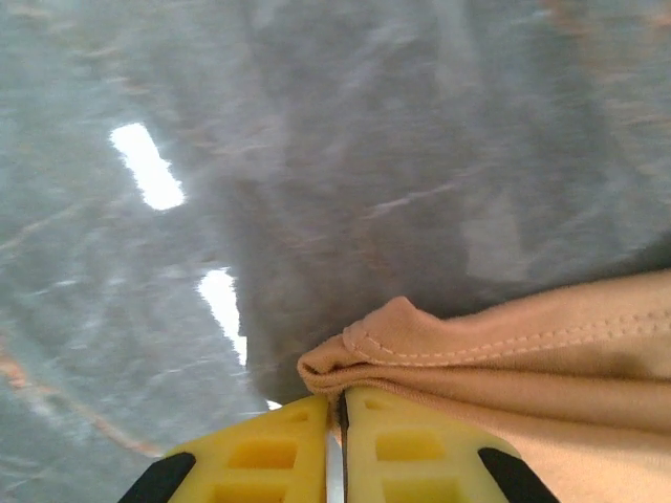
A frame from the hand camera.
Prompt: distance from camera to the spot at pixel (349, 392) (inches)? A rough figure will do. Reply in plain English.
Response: From the lens, the spot at pixel (349, 392) is about 3 inches away.

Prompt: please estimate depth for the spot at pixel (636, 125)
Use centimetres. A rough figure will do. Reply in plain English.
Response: In camera coordinates, the spot at pixel (636, 125) has a depth of 7 centimetres.

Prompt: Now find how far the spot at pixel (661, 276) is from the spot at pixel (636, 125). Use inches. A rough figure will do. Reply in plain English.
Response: The spot at pixel (636, 125) and the spot at pixel (661, 276) sit about 1 inch from each other.

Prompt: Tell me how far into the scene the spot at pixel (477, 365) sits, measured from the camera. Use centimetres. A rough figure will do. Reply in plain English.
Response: The distance from the camera to the spot at pixel (477, 365) is 8 centimetres.

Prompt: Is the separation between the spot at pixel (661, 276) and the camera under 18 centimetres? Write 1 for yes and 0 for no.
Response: 1

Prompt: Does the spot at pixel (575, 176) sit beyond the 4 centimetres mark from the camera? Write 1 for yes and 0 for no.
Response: 1

